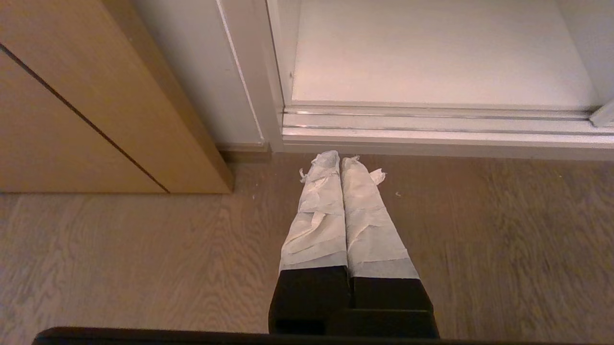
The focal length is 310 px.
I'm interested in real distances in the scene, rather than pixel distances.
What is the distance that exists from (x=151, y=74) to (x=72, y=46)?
0.085m

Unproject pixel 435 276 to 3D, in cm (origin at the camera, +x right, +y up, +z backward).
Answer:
(27.6, -21.4, -66.9)

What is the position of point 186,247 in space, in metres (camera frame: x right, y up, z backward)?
(-0.280, -0.161, -0.717)

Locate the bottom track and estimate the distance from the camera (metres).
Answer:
(431, 125), 0.750 metres

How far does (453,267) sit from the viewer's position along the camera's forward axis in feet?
2.218

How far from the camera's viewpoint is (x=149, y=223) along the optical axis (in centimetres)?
74.7

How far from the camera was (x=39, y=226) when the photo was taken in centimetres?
75.7

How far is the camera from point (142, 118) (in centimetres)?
47.6

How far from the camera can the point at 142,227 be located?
74.3 centimetres

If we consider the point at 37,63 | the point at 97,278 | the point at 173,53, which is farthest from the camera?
the point at 97,278

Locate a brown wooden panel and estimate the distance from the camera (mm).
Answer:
[87, 105], 453 mm

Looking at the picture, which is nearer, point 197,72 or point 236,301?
point 197,72

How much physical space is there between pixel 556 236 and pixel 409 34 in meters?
0.628

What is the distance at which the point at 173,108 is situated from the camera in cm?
45.5

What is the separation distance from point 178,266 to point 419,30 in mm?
883

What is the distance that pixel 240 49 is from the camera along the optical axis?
19.88 inches

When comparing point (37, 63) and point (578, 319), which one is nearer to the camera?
point (37, 63)

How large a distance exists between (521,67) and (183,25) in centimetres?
82.6

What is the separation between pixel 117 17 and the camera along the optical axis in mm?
327
